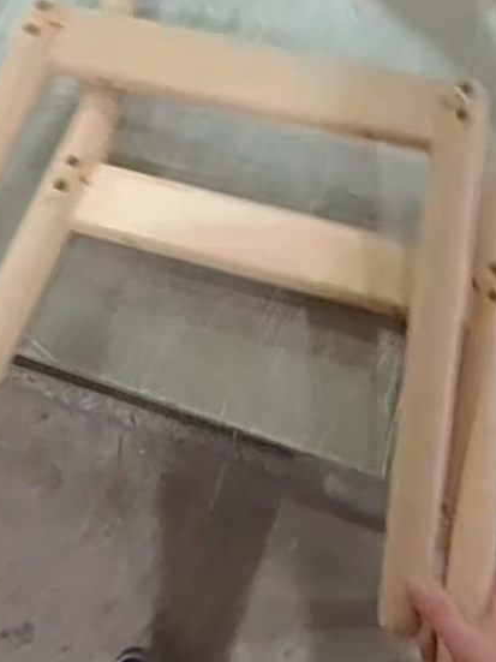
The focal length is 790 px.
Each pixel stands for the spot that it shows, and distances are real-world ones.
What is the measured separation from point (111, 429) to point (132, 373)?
790 mm

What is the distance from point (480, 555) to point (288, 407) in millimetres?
173

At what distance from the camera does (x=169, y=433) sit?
135.6 centimetres

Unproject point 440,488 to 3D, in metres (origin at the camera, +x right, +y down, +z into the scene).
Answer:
(0.135, 0.112, 0.574)

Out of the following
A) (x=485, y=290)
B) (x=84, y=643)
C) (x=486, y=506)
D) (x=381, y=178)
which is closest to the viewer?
(x=486, y=506)

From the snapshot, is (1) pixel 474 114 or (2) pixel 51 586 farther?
(2) pixel 51 586

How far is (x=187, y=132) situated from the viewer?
0.70 m

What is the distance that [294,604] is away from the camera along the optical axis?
1341mm

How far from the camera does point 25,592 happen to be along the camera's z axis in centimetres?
130.4

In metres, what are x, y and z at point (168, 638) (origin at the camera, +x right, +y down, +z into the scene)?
(-0.133, 0.509, 1.309)

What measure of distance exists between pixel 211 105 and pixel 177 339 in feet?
0.71

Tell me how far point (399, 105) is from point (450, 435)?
0.897ft

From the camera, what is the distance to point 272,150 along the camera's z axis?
2.313ft

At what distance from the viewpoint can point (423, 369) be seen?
604mm

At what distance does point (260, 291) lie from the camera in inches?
25.96

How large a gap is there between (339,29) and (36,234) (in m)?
0.36

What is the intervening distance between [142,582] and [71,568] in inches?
4.81

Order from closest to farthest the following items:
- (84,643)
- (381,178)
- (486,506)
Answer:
(486,506), (381,178), (84,643)

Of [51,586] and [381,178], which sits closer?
[381,178]

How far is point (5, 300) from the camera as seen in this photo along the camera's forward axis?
0.60 metres

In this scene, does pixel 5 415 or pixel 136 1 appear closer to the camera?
pixel 136 1

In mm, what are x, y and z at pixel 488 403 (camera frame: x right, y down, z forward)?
(179, 54, 608)

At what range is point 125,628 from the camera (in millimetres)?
1304
